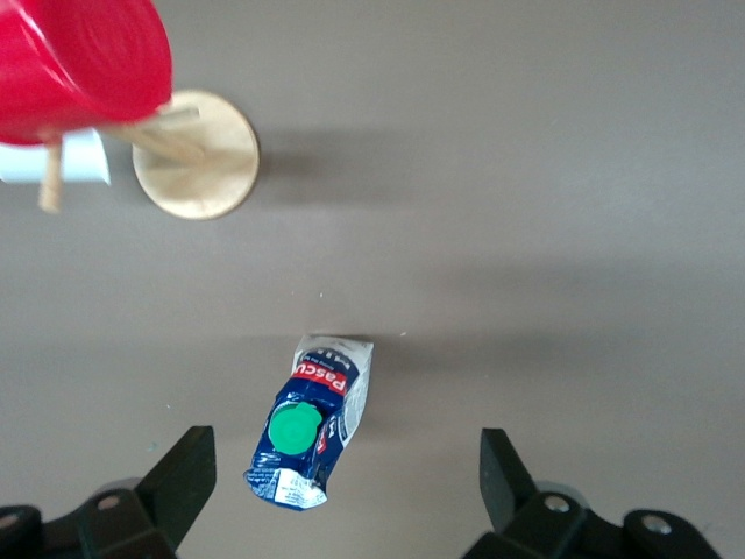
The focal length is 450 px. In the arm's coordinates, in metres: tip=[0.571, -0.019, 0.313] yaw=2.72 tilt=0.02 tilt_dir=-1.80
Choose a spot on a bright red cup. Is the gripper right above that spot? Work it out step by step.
Bright red cup: at (84, 63)
Spot straight below the gripper: (368, 322)
Error right in the image ≈ -0.097 m
Error up in the image ≈ 0.146 m
Image right, in the arm's axes = (cos(yaw), sin(yaw)) = (cos(2.72), sin(2.72)) = (-0.912, 0.409)
Image up, in the arm's axes = (-sin(yaw), cos(yaw)) = (-0.409, -0.912)
Move = error right × image right + error up × image up = -0.097 × (-0.912, 0.409) + 0.146 × (-0.409, -0.912) = (0.029, -0.173) m
New position = tip + move = (0.571, -0.019) + (0.029, -0.173) = (0.600, -0.192) m
Length of the move = √(0.029² + (-0.173)²) = 0.175 m
Lined up (within 0.02 m)? 0.175 ≥ 0.02, so no
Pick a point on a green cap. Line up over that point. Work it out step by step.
Green cap: at (293, 425)
Spot straight below the gripper: (368, 322)
Error right in the image ≈ -0.045 m
Error up in the image ≈ -0.039 m
Image right, in the arm's axes = (cos(yaw), sin(yaw)) = (cos(2.72), sin(2.72)) = (-0.912, 0.409)
Image up, in the arm's axes = (-sin(yaw), cos(yaw)) = (-0.409, -0.912)
Move = error right × image right + error up × image up = -0.045 × (-0.912, 0.409) + (-0.039) × (-0.409, -0.912) = (0.057, 0.017) m
New position = tip + move = (0.571, -0.019) + (0.057, 0.017) = (0.628, -0.002) m
Length of the move = √(0.057² + 0.017²) = 0.059 m
Already lined up (within 0.02 m)? 0.059 ≥ 0.02, so no
